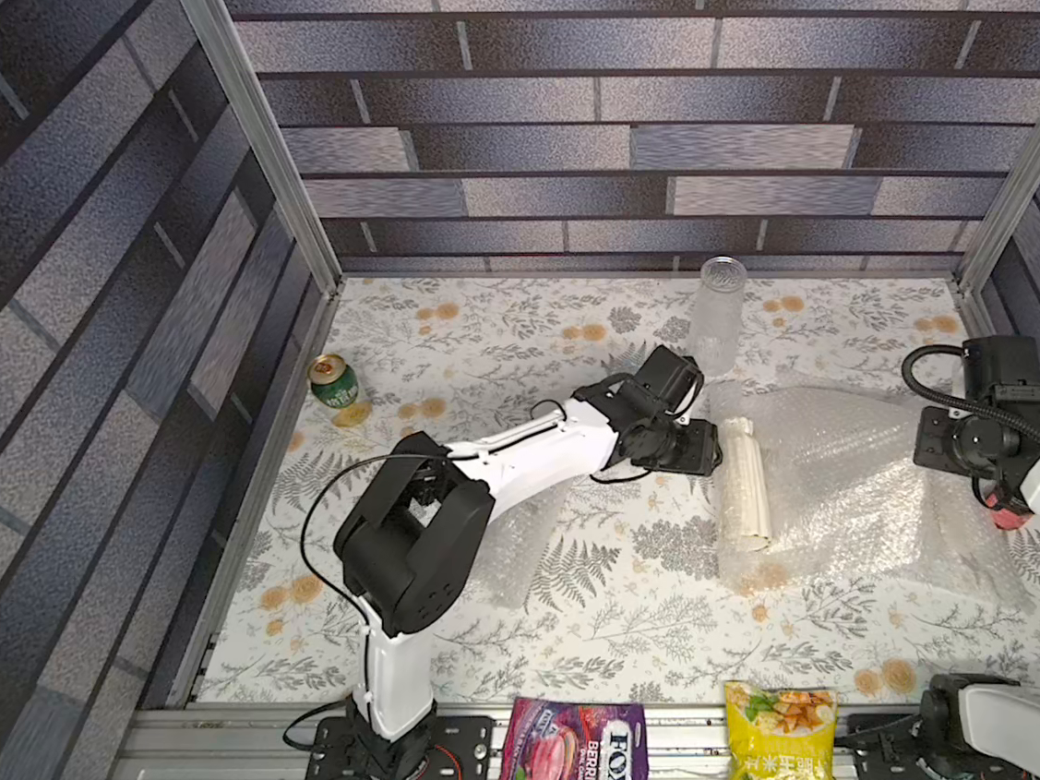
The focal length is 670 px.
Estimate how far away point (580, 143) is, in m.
1.068
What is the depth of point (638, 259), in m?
1.262
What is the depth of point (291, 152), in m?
1.069
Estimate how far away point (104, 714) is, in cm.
73.0
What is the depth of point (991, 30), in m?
0.933
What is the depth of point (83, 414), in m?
0.694
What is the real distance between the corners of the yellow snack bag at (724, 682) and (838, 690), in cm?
12.9
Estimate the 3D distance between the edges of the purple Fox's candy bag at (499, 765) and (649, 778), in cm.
16.4
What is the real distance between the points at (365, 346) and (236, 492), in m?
0.293
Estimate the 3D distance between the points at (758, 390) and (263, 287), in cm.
80.1
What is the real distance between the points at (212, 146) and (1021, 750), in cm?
114.8
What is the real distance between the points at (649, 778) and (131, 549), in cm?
64.1
